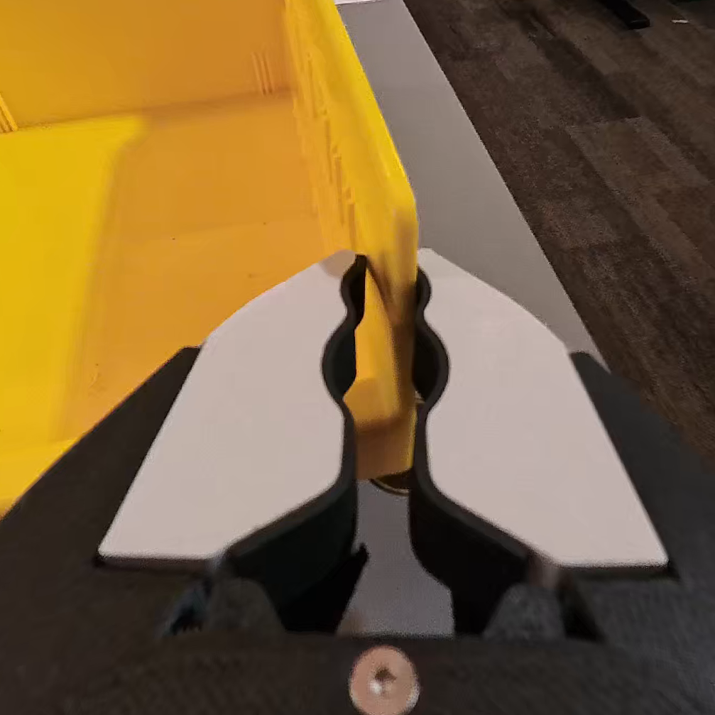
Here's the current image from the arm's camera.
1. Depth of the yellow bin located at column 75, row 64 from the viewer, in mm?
The camera is 312 millimeters from the yellow bin located at column 75, row 64.
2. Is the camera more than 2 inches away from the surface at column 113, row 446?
yes
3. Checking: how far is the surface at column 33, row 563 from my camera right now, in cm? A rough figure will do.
Depth: 7 centimeters.
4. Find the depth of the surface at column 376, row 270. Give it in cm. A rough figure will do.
That's 13 centimeters.
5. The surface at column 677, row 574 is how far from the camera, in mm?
Estimated at 66 millimeters.
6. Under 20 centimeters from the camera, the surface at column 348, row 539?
yes
